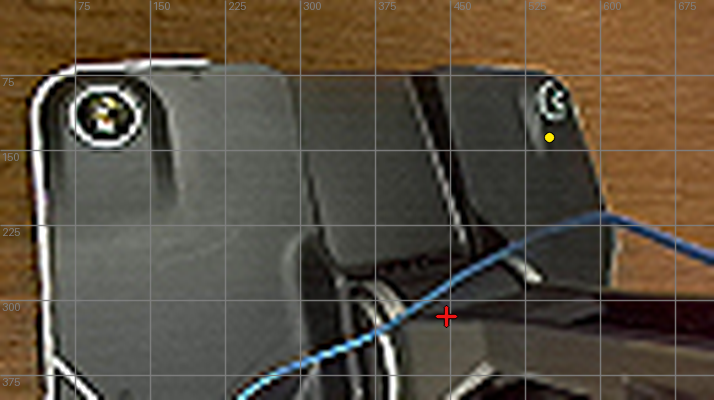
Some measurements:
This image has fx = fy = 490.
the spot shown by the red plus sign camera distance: 0.36 m
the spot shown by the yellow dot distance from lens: 0.65 m
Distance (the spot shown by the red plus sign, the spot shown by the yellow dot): 0.38 m
